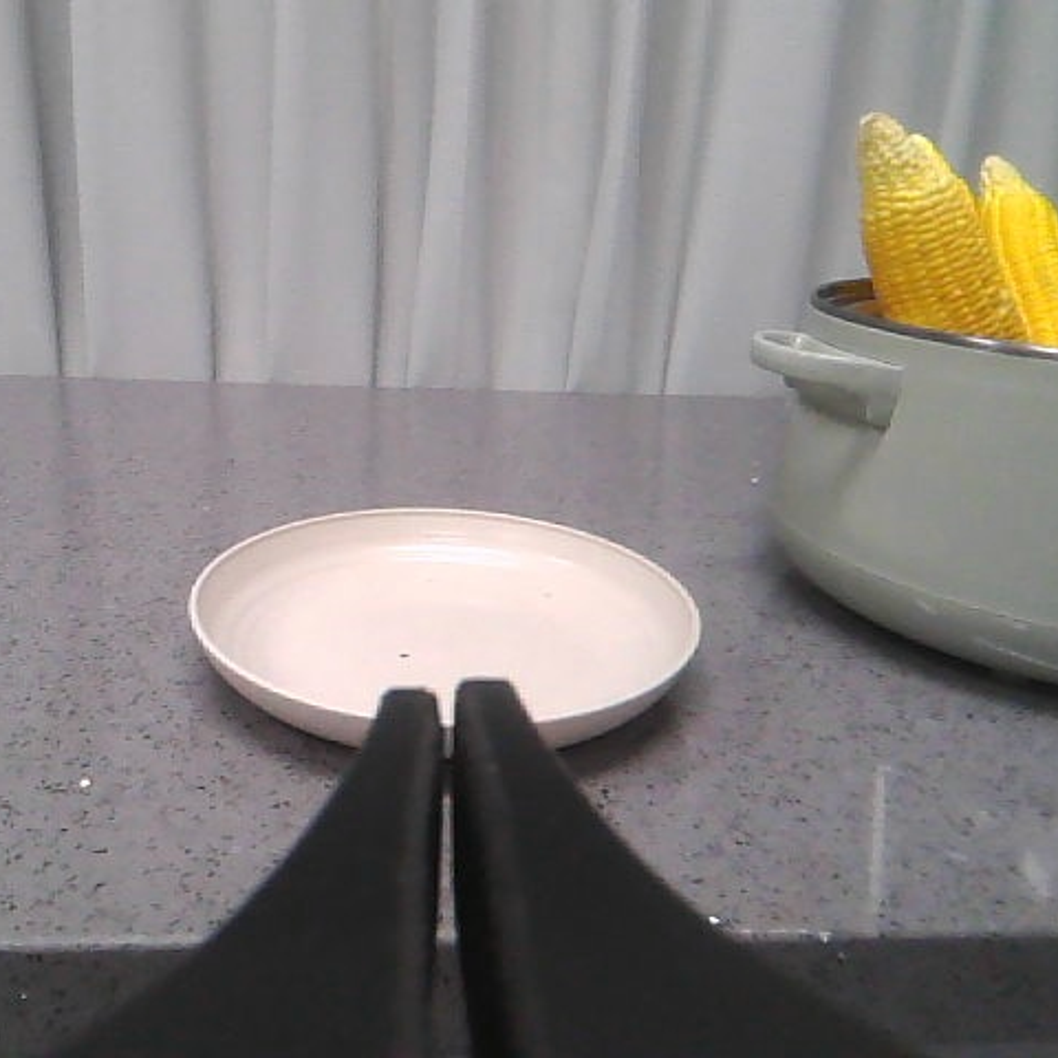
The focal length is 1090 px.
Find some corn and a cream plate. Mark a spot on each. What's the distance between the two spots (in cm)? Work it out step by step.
Corn: at (935, 270), depth ≈ 42.0 cm
Cream plate: at (327, 611), depth ≈ 44.2 cm
Offset in the image plane ≈ 27.1 cm
Depth offset = 44.2 - 42.0 = 2.2 cm
Total distance = sqrt(offset in the image plane^2 + depth offset^2) = sqrt(27.1^2 + 2.2^2) = 27.2 cm
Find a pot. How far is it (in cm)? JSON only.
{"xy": [975, 486], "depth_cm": 40.2}
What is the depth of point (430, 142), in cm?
82.8
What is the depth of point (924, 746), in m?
0.384
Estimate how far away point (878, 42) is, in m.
0.843
